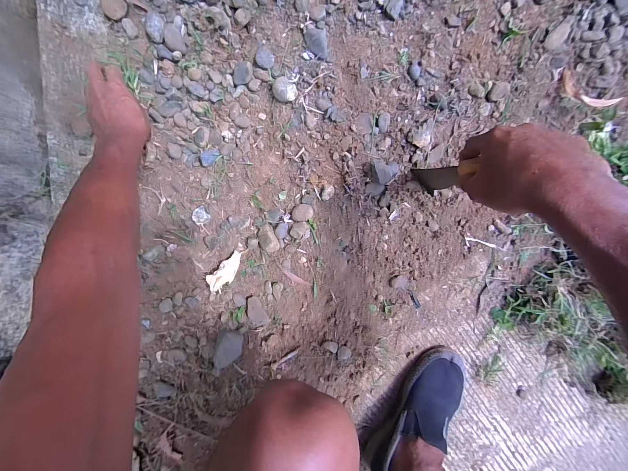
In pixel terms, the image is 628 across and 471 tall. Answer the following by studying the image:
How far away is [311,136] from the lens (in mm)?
505

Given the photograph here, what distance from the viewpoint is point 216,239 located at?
50.5cm

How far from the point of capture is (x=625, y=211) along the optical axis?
0.201m

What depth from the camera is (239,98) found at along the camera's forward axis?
500mm

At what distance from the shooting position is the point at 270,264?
1.694 ft

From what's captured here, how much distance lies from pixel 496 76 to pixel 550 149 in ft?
1.118

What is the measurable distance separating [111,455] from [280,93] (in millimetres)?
500

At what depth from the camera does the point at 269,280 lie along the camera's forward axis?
0.520m

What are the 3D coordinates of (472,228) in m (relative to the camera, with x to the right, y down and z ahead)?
(0.309, -0.014, 0.542)

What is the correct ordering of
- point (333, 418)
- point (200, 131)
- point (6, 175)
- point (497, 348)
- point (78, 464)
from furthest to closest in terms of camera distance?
point (6, 175)
point (497, 348)
point (200, 131)
point (333, 418)
point (78, 464)

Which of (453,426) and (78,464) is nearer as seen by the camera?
(78,464)

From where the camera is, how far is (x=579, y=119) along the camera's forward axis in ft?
1.662

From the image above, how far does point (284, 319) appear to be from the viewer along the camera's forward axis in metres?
0.525

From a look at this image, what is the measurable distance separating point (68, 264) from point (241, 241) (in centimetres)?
28.5

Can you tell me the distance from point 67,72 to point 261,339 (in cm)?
58.1

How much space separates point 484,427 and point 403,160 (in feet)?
1.846

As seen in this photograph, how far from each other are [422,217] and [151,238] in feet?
1.669

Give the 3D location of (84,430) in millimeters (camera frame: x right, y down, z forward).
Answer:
(-135, 115, 164)

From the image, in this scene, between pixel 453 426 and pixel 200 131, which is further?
pixel 453 426

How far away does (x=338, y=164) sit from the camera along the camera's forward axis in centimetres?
50.7

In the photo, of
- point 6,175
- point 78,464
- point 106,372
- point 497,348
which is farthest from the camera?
point 6,175

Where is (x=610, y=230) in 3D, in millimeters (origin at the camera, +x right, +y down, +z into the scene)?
(213, -3, 199)

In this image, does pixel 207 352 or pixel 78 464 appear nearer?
pixel 78 464
